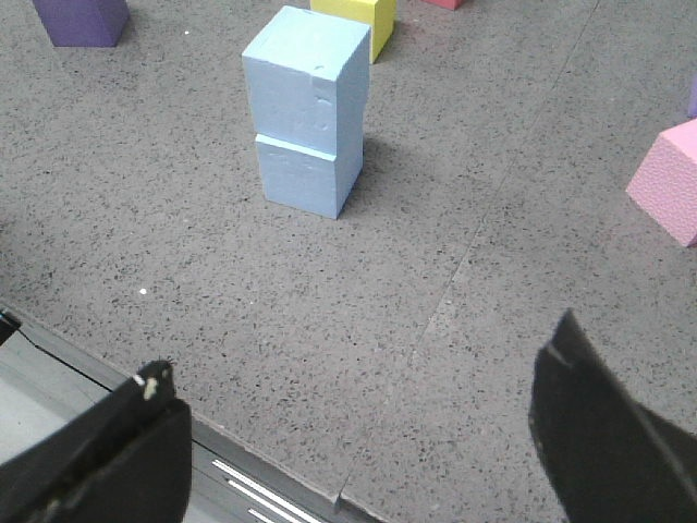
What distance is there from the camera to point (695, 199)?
0.360 m

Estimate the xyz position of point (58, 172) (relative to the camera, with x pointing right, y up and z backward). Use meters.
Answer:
(-0.226, 0.060, -0.426)

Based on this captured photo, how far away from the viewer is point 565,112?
46.9 centimetres

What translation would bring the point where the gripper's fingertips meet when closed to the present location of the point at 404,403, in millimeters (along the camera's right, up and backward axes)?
(32, -59, -198)

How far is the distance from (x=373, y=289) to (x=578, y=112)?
25.8cm

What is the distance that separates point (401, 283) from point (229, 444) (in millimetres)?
147

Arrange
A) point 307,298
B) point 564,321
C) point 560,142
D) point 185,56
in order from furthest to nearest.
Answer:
point 185,56 → point 560,142 → point 307,298 → point 564,321

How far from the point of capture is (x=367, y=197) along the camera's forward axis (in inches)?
16.17

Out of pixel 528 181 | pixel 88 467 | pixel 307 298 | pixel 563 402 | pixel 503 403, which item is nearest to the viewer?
pixel 88 467

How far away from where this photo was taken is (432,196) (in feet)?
1.347

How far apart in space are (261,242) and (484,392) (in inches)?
7.12

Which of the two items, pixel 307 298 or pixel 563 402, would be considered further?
pixel 307 298

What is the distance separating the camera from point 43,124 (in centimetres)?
45.9

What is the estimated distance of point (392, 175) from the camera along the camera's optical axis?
1.391ft

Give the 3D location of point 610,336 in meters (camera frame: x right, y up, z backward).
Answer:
(0.167, -0.055, -0.341)

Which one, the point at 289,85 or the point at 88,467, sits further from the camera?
the point at 289,85

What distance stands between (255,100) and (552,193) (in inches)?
9.18

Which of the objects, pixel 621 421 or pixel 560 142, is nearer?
pixel 621 421

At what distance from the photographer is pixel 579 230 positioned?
1.282 feet

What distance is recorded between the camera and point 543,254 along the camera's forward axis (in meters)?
0.378

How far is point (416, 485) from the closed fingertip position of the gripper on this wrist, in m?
0.199

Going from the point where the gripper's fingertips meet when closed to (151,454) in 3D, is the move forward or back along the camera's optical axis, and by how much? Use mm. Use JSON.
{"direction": "back", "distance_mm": 18}

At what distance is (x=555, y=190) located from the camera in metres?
0.414

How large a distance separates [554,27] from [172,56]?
0.381 m

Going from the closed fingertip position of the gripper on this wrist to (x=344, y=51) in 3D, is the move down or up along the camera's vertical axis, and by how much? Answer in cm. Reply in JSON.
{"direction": "up", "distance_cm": 14.9}

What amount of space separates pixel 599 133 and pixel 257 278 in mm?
309

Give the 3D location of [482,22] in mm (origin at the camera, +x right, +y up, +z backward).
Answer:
(141, 231, -552)
